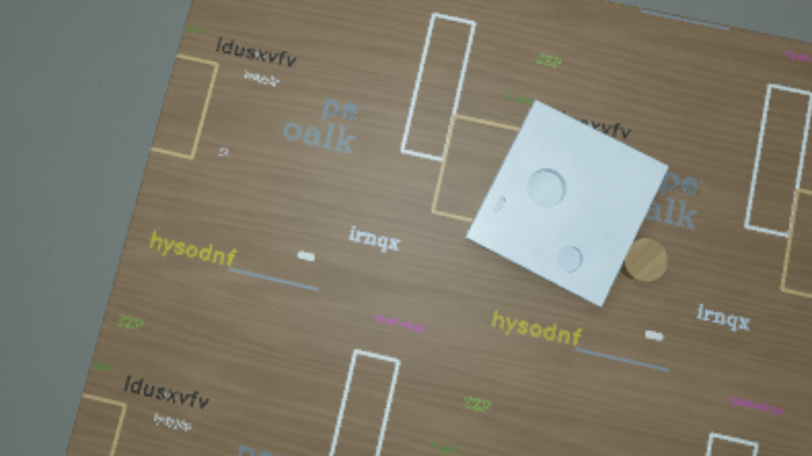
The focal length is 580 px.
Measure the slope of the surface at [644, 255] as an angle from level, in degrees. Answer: 0
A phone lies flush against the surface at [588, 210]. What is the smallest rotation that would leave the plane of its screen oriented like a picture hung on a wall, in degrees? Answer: 90
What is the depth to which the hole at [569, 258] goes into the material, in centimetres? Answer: 1.0
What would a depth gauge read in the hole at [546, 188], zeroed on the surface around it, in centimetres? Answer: 1.8
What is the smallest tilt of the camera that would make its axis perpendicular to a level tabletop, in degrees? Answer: 4
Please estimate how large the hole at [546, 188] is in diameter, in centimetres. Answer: 3.5
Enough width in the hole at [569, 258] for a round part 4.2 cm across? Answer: No.
